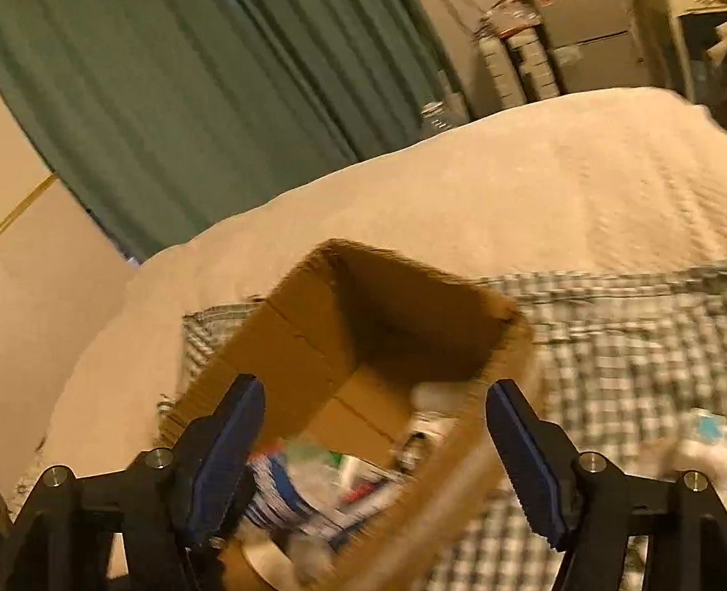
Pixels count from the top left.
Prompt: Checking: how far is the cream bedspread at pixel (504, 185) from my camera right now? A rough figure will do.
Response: Roughly 45 cm from the viewpoint.

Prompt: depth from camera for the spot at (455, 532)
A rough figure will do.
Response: Depth: 24 cm.

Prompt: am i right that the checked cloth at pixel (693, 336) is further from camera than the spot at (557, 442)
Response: yes

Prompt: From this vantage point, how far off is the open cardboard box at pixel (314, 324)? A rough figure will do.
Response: Roughly 40 cm from the viewpoint.

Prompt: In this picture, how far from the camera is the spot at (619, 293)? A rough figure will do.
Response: It's roughly 31 cm from the lens.

